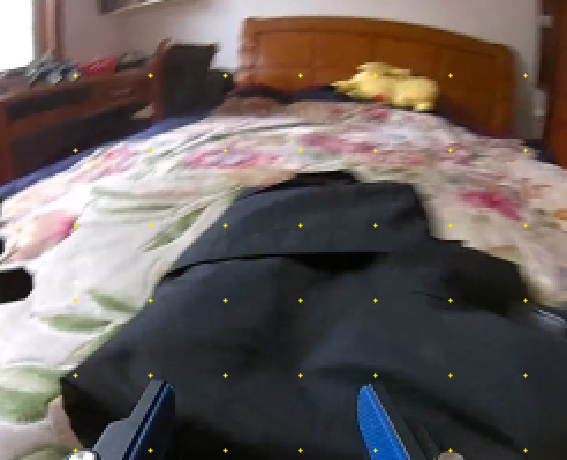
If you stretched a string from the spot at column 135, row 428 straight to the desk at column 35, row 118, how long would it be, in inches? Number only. 58.0
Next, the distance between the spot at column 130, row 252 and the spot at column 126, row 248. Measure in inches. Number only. 0.7
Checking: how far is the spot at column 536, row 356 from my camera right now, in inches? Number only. 5.2
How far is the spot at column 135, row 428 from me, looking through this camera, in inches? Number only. 2.9
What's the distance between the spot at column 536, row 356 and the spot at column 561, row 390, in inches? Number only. 0.8
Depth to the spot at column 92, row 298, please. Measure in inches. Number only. 12.6
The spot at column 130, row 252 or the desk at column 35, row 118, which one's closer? spot at column 130, row 252
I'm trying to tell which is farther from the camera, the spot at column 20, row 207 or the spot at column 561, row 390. spot at column 20, row 207
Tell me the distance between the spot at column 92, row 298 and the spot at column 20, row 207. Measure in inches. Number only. 16.4
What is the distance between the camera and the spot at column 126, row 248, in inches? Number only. 16.7
